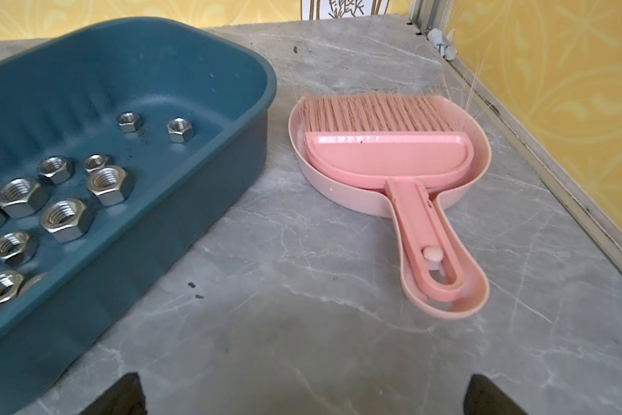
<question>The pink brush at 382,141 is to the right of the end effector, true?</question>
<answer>yep</answer>
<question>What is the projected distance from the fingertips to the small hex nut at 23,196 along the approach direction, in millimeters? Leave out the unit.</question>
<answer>132</answer>
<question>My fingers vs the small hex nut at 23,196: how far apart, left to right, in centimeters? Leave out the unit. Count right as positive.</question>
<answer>-18</answer>
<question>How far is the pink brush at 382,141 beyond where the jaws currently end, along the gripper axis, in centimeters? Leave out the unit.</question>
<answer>19</answer>
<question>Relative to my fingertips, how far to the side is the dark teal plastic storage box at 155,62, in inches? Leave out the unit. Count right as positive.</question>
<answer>-5</answer>
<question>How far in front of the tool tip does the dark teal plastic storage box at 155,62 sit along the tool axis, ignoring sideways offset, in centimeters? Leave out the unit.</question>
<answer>23</answer>
